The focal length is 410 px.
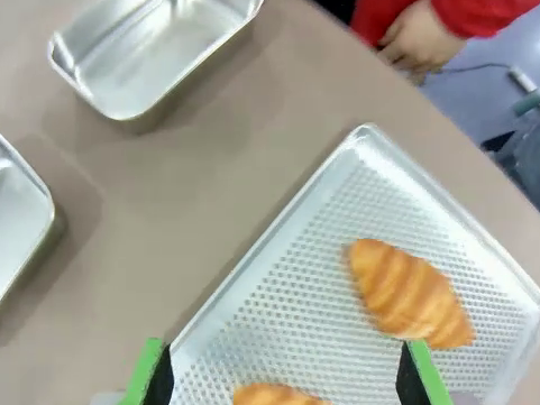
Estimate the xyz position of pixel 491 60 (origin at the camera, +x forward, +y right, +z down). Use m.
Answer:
(1.569, 0.983, -0.659)

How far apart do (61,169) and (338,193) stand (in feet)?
0.85

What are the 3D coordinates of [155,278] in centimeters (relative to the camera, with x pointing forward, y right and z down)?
(33.8, -9.9, 6.5)

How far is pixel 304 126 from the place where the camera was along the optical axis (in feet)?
1.26

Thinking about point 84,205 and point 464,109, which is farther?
point 464,109

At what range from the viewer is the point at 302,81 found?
395mm

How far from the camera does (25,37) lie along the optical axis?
1.205ft

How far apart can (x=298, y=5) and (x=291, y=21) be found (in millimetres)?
27

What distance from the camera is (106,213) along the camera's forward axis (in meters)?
0.34

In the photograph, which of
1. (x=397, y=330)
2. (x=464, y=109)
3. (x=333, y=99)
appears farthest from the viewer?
(x=464, y=109)

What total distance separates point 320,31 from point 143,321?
1.111 feet

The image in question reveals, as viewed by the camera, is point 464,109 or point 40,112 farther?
point 464,109

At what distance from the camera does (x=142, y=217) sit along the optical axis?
34.7 cm

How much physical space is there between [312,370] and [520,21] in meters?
2.13

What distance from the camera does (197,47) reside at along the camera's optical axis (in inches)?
15.14

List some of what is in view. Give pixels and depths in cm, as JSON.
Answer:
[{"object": "perforated metal tray", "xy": [266, 290], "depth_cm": 34.9}]

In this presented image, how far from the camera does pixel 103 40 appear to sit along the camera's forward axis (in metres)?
0.37

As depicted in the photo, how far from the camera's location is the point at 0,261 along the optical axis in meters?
0.32
